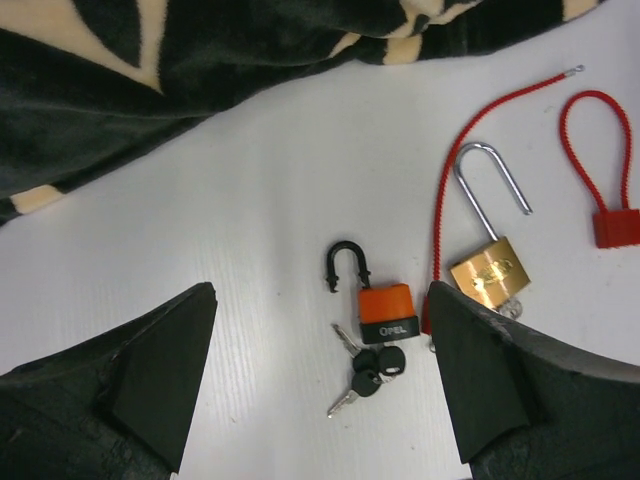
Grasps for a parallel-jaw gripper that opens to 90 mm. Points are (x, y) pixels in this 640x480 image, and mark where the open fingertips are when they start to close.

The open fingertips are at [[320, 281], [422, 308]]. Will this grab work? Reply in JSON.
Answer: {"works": true}

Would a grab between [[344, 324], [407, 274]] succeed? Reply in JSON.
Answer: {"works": true}

